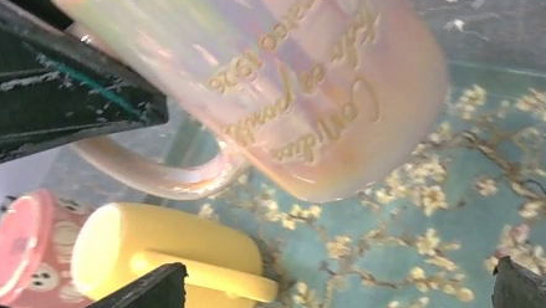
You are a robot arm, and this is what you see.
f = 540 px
(1) Report the point-to-point distance between the mug at x=280, y=50 and pixel x=100, y=294. Tell me briefly.
Solution: roughly 22.5 cm
(2) distance camera the mug at x=280, y=50
Tell me briefly.
Solution: Estimated at 16.0 cm.
(3) Work out which of pixel x=226, y=76 and pixel x=25, y=285 is closer to the camera. Tell me briefly.
Solution: Pixel x=226, y=76, it seems.
(4) Find the distance between pixel x=226, y=76 and pixel x=280, y=139. Tell me briefly.
Solution: Close to 2.7 cm.
(5) i need the depth for pixel x=280, y=139
Tell me briefly.
Solution: Maybe 17.6 cm.
